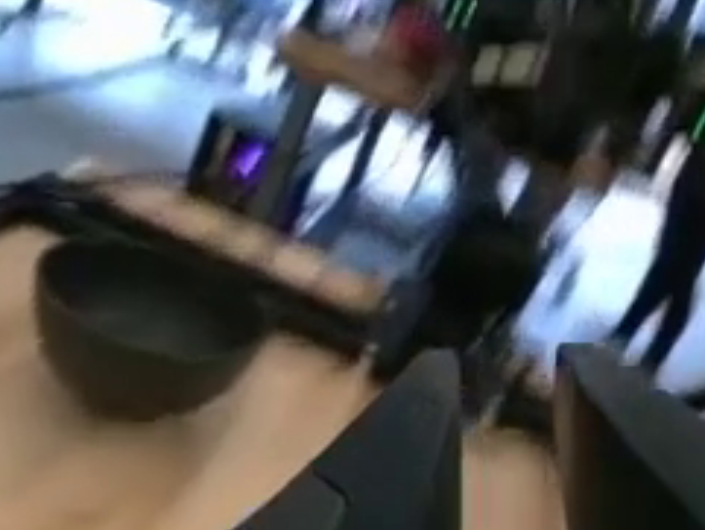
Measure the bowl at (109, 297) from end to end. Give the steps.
True size: about 14.0 cm
Edge pixels: (39, 322), (260, 347)
Size in pixels = sqrt((260 - 39)^2 + (347 - 322)^2) = 222 px
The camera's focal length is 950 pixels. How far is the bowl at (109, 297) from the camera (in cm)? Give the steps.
Distance from the camera = focal length * true size / size in pixels = 950 * 14.0 / 222 = 59.9 cm
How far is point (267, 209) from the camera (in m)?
2.116
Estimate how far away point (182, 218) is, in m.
0.920
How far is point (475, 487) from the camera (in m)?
0.677
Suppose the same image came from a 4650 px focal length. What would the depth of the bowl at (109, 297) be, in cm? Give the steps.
Distance from the camera = focal length * true size / size in pixels = 4650 * 14.0 / 222 = 293.2 cm
